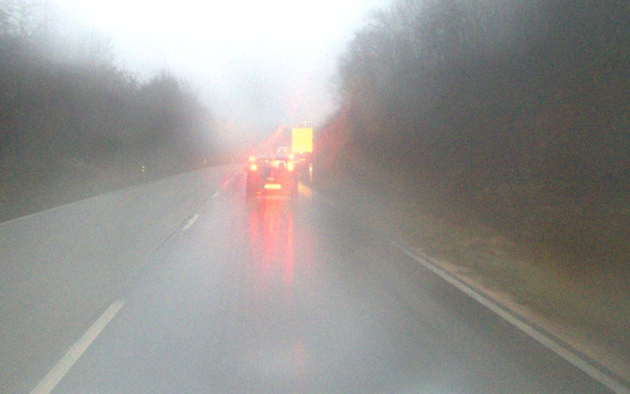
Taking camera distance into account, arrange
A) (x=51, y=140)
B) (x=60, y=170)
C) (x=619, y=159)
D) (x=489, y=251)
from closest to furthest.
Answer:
1. (x=489, y=251)
2. (x=619, y=159)
3. (x=60, y=170)
4. (x=51, y=140)

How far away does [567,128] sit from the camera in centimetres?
3263

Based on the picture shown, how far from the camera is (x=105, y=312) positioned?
7840mm

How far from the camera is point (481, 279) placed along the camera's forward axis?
10553 mm

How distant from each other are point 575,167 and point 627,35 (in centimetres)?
904

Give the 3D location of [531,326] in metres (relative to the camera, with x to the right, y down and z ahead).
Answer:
(1.96, 1.11, 7.64)

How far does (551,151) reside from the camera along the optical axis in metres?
31.0

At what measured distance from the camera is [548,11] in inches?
837

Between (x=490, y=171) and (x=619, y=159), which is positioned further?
(x=490, y=171)

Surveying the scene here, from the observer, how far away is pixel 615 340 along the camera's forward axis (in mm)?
7007

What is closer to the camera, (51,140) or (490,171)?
(490,171)

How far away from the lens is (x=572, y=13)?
20.9 metres

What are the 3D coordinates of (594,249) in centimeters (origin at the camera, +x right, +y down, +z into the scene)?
(737, 129, 2224)

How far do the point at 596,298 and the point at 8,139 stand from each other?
31.4 m

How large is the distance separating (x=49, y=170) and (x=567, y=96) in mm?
22416

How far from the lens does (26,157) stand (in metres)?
36.0

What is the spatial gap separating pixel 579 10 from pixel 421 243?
30.6 ft

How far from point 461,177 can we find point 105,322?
1042 inches

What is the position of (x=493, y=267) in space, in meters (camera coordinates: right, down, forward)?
(2.41, 0.90, 11.37)

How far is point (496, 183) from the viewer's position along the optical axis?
28.9 metres

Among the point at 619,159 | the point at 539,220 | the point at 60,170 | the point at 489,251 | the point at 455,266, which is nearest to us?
the point at 455,266

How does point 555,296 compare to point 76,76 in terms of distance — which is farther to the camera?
point 76,76

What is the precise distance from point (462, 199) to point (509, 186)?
190 centimetres
